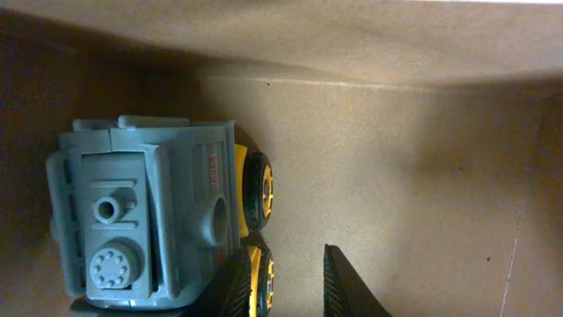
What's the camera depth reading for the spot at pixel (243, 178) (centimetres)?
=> It's about 11.1 cm away.
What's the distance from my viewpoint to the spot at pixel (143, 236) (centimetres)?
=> Looks like 6.9 cm.
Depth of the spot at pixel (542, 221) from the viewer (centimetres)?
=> Depth: 12.0 cm.
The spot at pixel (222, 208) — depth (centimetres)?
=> I'd estimate 8.6 cm.
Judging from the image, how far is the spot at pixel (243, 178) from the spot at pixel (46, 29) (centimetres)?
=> ~7.2 cm
